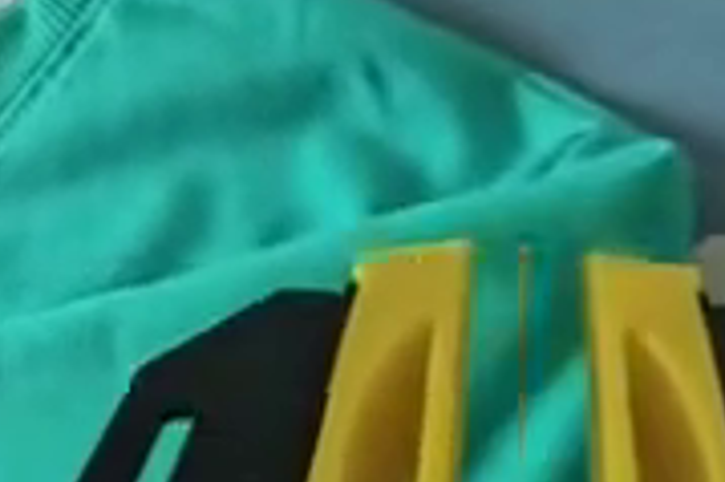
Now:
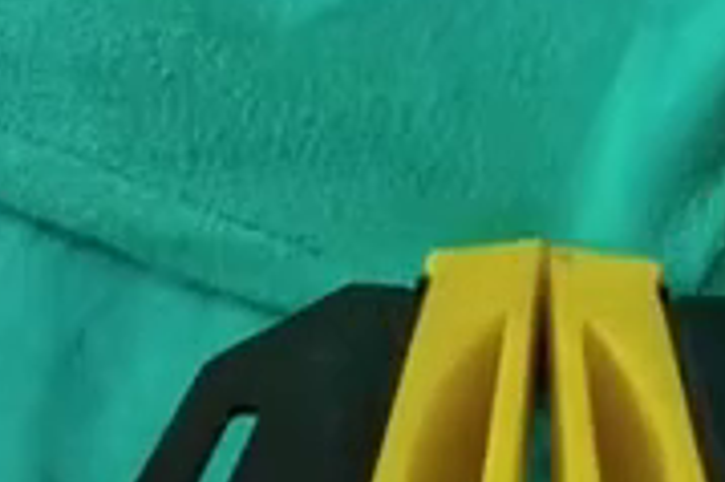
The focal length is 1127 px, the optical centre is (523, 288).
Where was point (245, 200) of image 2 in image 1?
out of view
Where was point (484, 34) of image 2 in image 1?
out of view
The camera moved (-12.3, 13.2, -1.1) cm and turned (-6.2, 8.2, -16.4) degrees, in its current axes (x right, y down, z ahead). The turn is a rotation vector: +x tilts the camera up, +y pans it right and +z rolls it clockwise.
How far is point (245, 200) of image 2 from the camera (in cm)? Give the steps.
Same point in image 1: out of view, so can't triangulate
Depth ≈ 19.4 cm
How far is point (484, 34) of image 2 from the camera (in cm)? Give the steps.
Same point in image 1: out of view, so can't triangulate
Depth ≈ 19.9 cm
